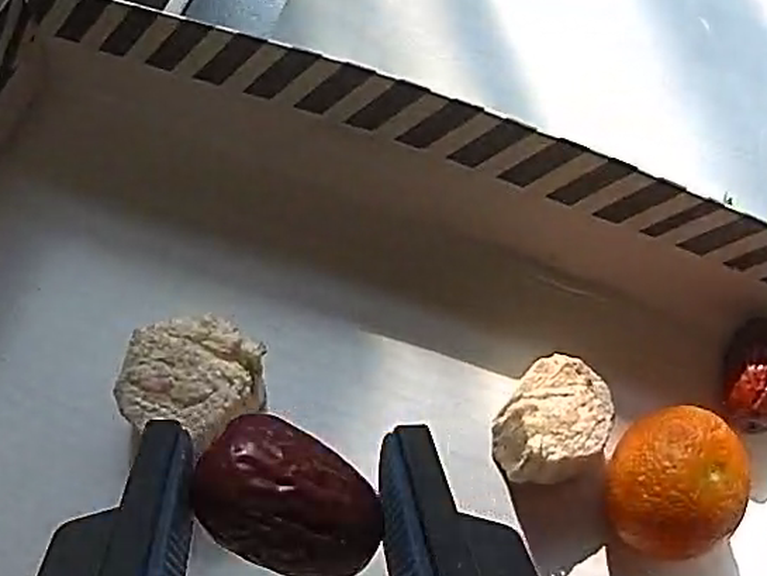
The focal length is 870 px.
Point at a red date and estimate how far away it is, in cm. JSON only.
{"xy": [280, 499], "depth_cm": 11.1}
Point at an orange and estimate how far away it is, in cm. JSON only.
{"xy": [680, 480], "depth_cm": 15.8}
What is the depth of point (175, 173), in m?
0.214
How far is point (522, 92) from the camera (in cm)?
23.9
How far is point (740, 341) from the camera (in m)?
0.188
